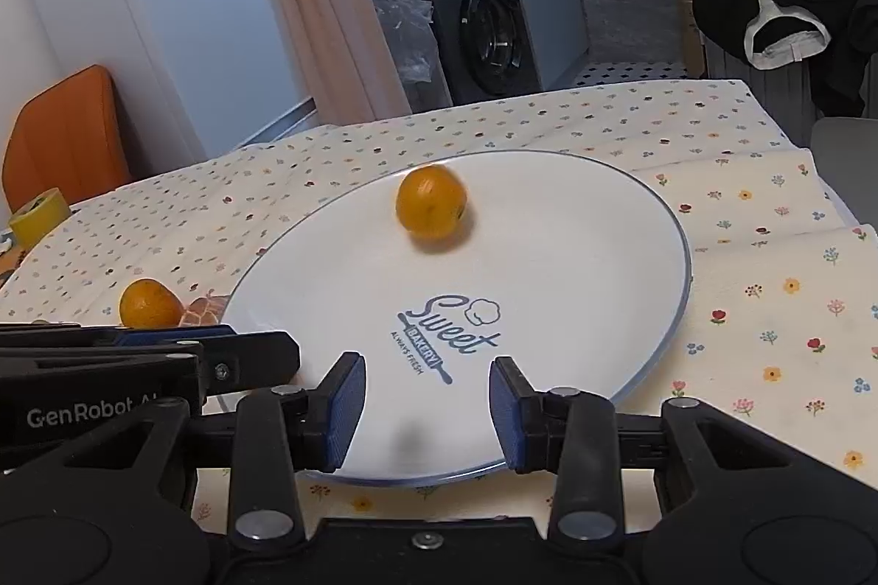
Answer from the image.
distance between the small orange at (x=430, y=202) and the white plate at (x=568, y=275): 0.079 meters
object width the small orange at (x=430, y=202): 0.036 meters
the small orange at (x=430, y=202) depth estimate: 0.278 meters
